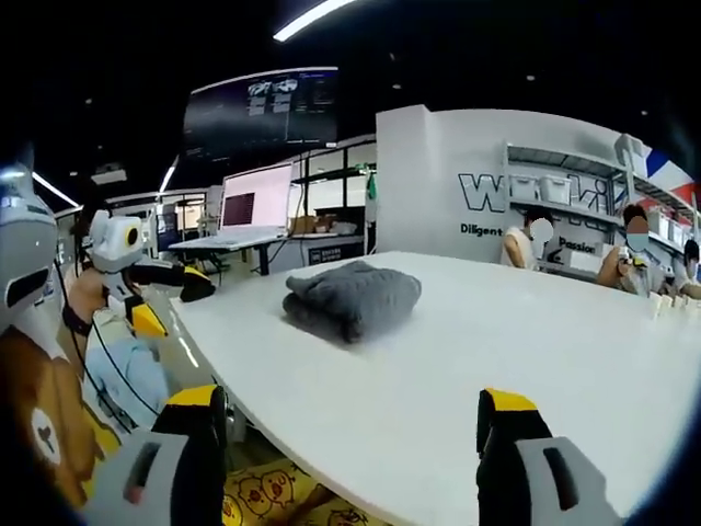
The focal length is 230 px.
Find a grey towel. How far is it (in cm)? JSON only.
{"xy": [356, 300], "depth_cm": 32.1}
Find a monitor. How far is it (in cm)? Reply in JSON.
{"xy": [254, 196], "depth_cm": 74.6}
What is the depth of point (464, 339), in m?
0.327
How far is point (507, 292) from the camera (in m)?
0.567
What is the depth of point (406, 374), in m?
0.254
